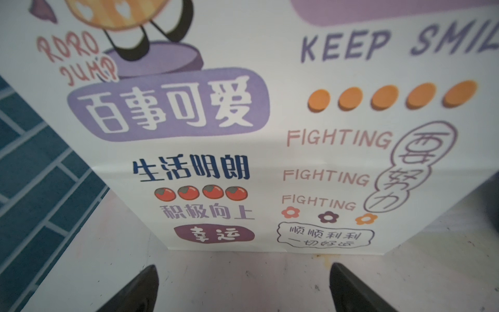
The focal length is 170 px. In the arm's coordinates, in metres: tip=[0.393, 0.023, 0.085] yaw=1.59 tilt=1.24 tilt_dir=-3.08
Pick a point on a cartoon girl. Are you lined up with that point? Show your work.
Cartoon girl: pixel (113, 15)
Where the gripper would land if lowered vertically: (251, 299)
Error right in the picture ≈ -0.031 m
Error up in the picture ≈ 0.045 m
Picture right, in the arm's axes = (cos(yaw), sin(yaw)) = (cos(1.59), sin(1.59)) = (-0.019, 1.000)
Picture up, in the arm's axes = (-sin(yaw), cos(yaw)) = (-1.000, -0.019)
Move = error right · picture right + error up · picture up = -0.031 · (-0.019, 1.000) + 0.045 · (-1.000, -0.019) = (-0.044, -0.032) m
Target = tip + move = (0.393, 0.023) + (-0.044, -0.032) = (0.349, -0.009) m
Distance to move = √((-0.044)² + (-0.032)²) = 0.054 m
Lined up (within 0.02 m)? 0.054 ≥ 0.02, so no
